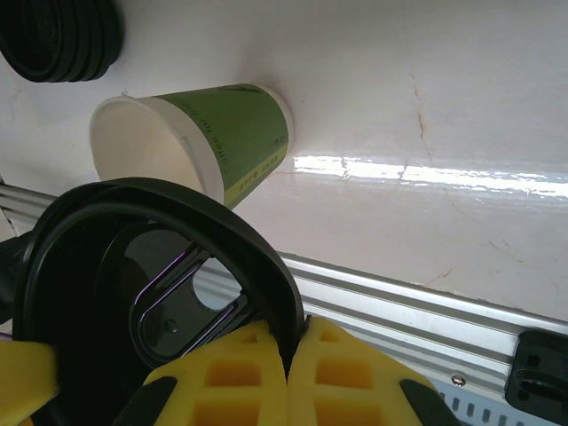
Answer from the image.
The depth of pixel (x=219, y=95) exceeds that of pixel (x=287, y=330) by 4.5 in.
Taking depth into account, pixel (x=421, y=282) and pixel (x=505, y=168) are 3.9 in apart.
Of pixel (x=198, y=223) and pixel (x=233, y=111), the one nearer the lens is pixel (x=198, y=223).
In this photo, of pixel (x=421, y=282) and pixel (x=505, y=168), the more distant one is pixel (x=421, y=282).
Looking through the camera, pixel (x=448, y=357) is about 10.7 in away.
